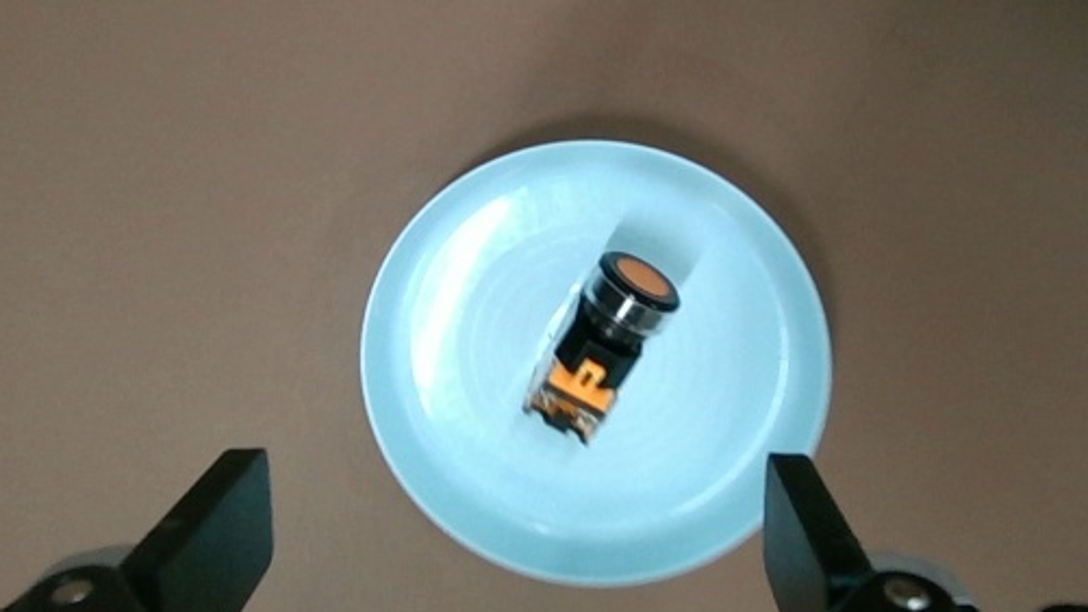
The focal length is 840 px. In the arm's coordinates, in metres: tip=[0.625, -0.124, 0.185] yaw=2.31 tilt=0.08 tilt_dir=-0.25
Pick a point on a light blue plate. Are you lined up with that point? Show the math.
Light blue plate: at (722, 504)
Going straight down, the gripper lands at: (575, 280)
Offset right in the image ≈ 0.058 m
Offset up in the image ≈ -0.096 m
Image right, in the arm's axes = (cos(yaw), sin(yaw)) = (cos(2.31), sin(2.31)) = (-0.674, 0.739)
Image up, in the arm's axes = (-sin(yaw), cos(yaw)) = (-0.739, -0.674)
Move = offset right * image right + offset up * image up = 0.058 * (-0.674, 0.739) + (-0.096) * (-0.739, -0.674) = (0.032, 0.108) m
Goal = tip + move = (0.625, -0.124) + (0.032, 0.108) = (0.657, -0.016) m
Length of the move = sqrt(0.032^2 + 0.108^2) = 0.113 m
Lined up (within 0.02 m)? 0.113 >= 0.02, so no
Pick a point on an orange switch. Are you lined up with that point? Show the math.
Orange switch: at (609, 341)
Going straight down, the gripper lands at: (575, 280)
Offset right in the image ≈ 0.013 m
Offset up in the image ≈ -0.016 m
Image right, in the arm's axes = (cos(yaw), sin(yaw)) = (cos(2.31), sin(2.31)) = (-0.674, 0.739)
Image up, in the arm's axes = (-sin(yaw), cos(yaw)) = (-0.739, -0.674)
Move = offset right * image right + offset up * image up = 0.013 * (-0.674, 0.739) + (-0.016) * (-0.739, -0.674) = (0.003, 0.020) m
Goal = tip + move = (0.625, -0.124) + (0.003, 0.020) = (0.628, -0.104) m
Length of the move = sqrt(0.003^2 + 0.020^2) = 0.02022 m
Lined up (within 0.02 m)? 0.02022 >= 0.02, so no
